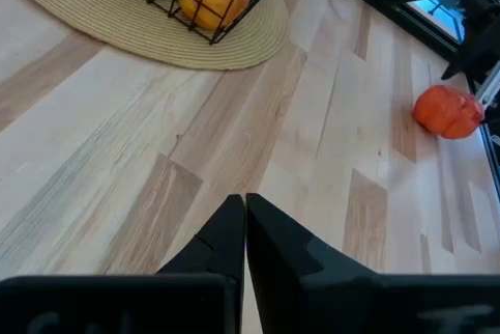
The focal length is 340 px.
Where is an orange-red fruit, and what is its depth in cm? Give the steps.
Location: (449, 111)
Endpoints: (439, 135), (458, 90)
Size in the image = √((458 − 439)² + (135 − 90)²) = 49 px
Actual size ≈ 6.2 cm
Distance = focal length × actual size ÷ size in the image = 340 × 6.2 ÷ 49 = 43.0 cm
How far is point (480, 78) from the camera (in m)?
0.64
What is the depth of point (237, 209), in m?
0.09
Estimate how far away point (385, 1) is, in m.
0.63
